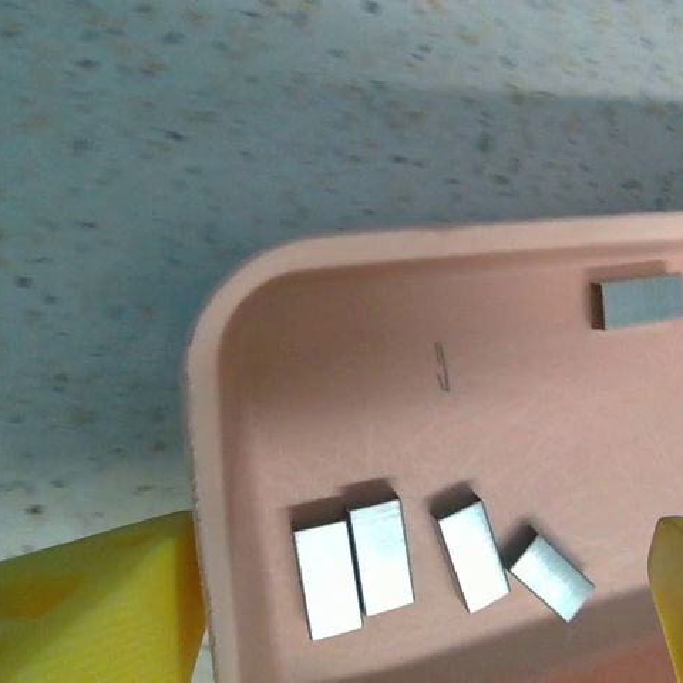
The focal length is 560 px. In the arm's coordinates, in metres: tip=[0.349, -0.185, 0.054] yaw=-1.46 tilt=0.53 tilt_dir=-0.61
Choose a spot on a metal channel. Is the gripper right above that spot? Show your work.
Metal channel: at (376, 525)
Going straight down, the gripper lands at: (373, 475)
Offset right in the picture ≈ 0.000 m
Offset up in the picture ≈ -0.010 m
Picture right, in the arm's axes = (cos(yaw), sin(yaw)) = (cos(-1.46), sin(-1.46)) = (0.111, -0.994)
Picture up, in the arm's axes = (-sin(yaw), cos(yaw)) = (0.994, 0.111)
Move = offset right × picture right + offset up × picture up = 0.000 × (0.111, -0.994) + (-0.010) × (0.994, 0.111) = (-0.010, -0.001) m
Target = tip + move = (0.349, -0.185) + (-0.010, -0.001) = (0.339, -0.186) m
Length of the move = √((-0.010)² + (-0.001)²) = 0.010 m
Lined up (within 0.02 m)? 0.010 < 0.02, so yes
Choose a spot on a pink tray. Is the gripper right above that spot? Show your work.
Pink tray: at (588, 433)
Going straight down, the gripper lands at: (373, 475)
Offset right in the picture ≈ 0.059 m
Offset up in the picture ≈ 0.006 m
Picture right, in the arm's axes = (cos(yaw), sin(yaw)) = (cos(-1.46), sin(-1.46)) = (0.111, -0.994)
Picture up, in the arm's axes = (-sin(yaw), cos(yaw)) = (0.994, 0.111)
Move = offset right × picture right + offset up × picture up = 0.059 × (0.111, -0.994) + 0.006 × (0.994, 0.111) = (0.013, -0.058) m
Target = tip + move = (0.349, -0.185) + (0.013, -0.058) = (0.362, -0.243) m
Length of the move = √(0.013² + (-0.058)²) = 0.059 m
Lined up (within 0.02 m)? 0.059 ≥ 0.02, so no
